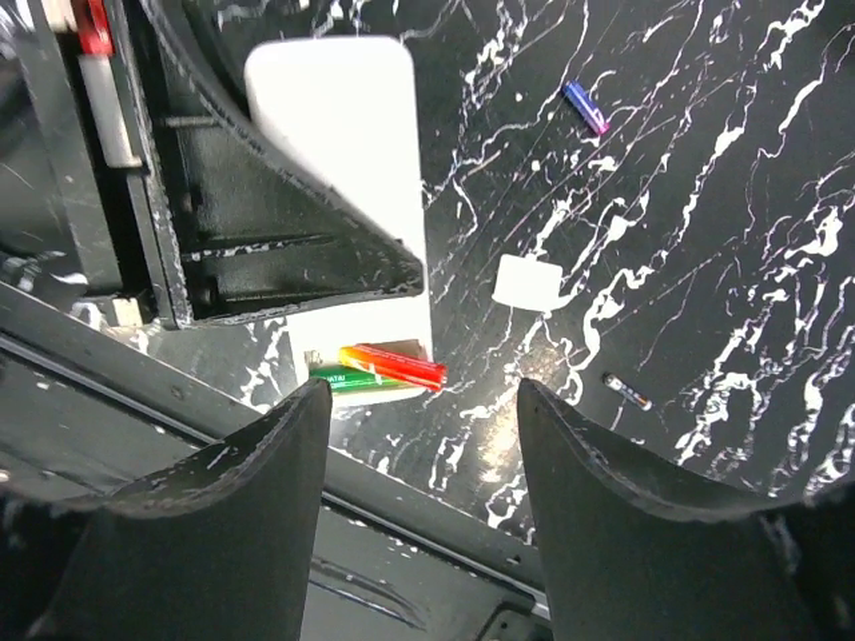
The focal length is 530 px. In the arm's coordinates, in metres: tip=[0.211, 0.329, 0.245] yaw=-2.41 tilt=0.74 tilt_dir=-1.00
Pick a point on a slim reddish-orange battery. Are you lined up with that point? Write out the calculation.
Slim reddish-orange battery: at (364, 357)
Spot straight below the gripper: (409, 358)
Error right in the image ≈ -0.017 m
Error up in the image ≈ 0.000 m
Image right, in the arm's axes = (cos(yaw), sin(yaw)) = (cos(-2.41), sin(-2.41)) = (-0.744, -0.668)
Image up, in the arm's axes = (-sin(yaw), cos(yaw)) = (0.668, -0.744)
Move = error right * image right + error up * image up = -0.017 * (-0.744, -0.668) + 0.000 * (0.668, -0.744) = (0.013, 0.011) m
Goal = tip + move = (0.211, 0.329) + (0.013, 0.011) = (0.224, 0.340) m
Length of the move = sqrt(0.013^2 + 0.011^2) = 0.017 m
Lined up (within 0.02 m)? 0.017 < 0.02, so yes
